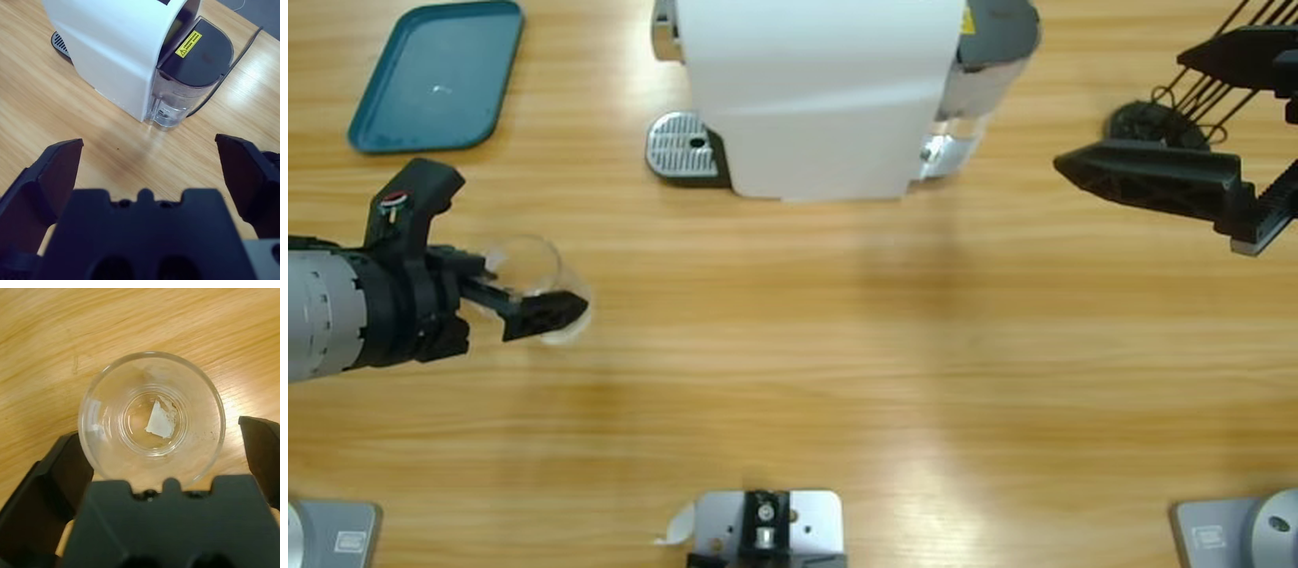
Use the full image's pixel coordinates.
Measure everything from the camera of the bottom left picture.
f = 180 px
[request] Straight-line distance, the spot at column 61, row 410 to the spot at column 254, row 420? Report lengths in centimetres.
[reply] 15.4 cm.
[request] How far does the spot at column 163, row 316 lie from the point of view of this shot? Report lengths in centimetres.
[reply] 16.3 cm.
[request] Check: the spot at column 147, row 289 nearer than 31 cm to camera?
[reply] Yes.
